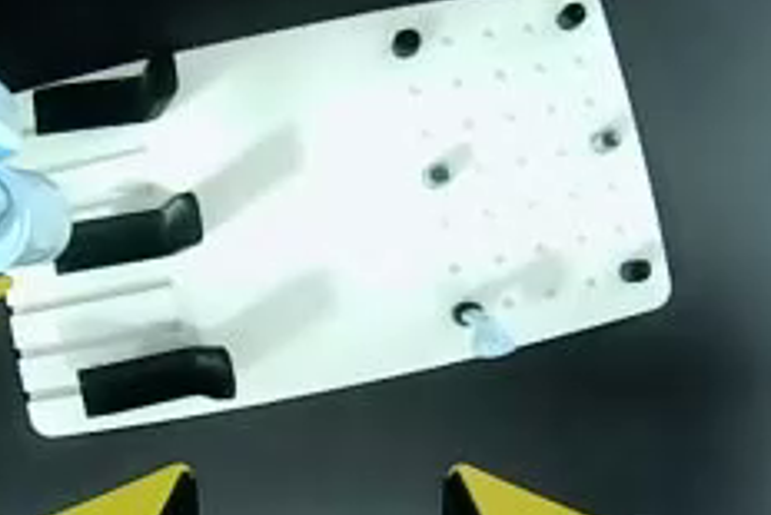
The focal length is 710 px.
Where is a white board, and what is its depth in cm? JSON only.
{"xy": [333, 267], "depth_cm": 29.7}
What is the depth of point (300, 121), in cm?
30.2
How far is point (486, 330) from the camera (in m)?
0.269
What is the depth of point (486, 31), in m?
0.308
